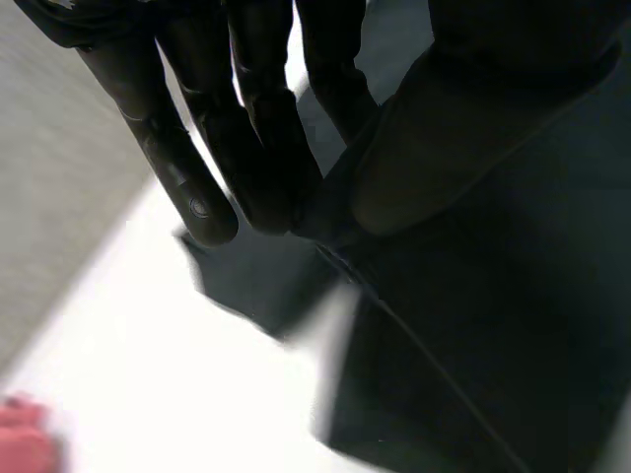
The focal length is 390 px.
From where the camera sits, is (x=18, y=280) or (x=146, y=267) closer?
(x=146, y=267)

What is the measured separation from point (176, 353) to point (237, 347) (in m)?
0.080

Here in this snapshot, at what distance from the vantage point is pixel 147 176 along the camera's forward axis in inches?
29.60

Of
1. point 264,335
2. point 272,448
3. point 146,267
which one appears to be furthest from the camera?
point 146,267

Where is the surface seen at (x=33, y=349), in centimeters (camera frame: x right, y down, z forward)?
(-47.8, 18.5, 64.7)

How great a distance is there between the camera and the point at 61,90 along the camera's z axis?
2.114 ft

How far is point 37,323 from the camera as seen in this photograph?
68.5cm

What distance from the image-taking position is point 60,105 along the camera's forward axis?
25.49 inches

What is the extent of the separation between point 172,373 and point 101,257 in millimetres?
428

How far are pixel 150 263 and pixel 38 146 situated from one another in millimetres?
332

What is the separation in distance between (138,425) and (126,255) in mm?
319

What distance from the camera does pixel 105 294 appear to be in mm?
556

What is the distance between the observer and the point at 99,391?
41.0cm

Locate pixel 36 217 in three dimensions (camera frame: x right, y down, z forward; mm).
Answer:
(-478, -39, 656)

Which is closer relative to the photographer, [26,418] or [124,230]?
[26,418]

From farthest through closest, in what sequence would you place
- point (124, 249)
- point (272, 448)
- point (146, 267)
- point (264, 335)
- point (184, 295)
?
1. point (124, 249)
2. point (146, 267)
3. point (184, 295)
4. point (264, 335)
5. point (272, 448)

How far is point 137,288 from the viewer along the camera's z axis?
492 mm

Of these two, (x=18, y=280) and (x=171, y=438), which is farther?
(x=18, y=280)

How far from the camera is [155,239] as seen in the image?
1.786 feet

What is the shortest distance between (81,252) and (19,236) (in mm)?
97

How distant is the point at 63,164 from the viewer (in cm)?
66.5

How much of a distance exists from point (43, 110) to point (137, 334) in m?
0.459

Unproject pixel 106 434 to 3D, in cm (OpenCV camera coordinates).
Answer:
(-19.5, 18.1, 35.6)
